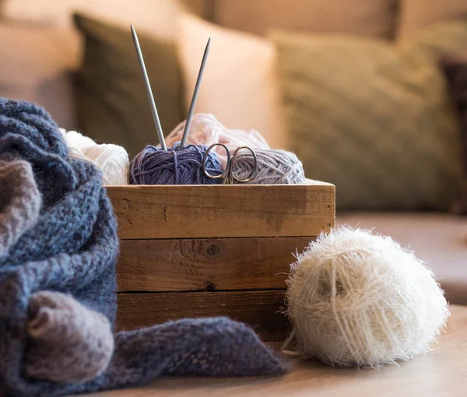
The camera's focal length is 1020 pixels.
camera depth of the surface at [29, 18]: 2.35 m
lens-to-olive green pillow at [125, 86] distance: 2.25 m
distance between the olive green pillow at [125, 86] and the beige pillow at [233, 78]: 0.24 m
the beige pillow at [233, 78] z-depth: 2.29 m
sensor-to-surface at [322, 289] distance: 1.27 m
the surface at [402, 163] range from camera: 2.26 m
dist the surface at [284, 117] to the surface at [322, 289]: 1.06 m
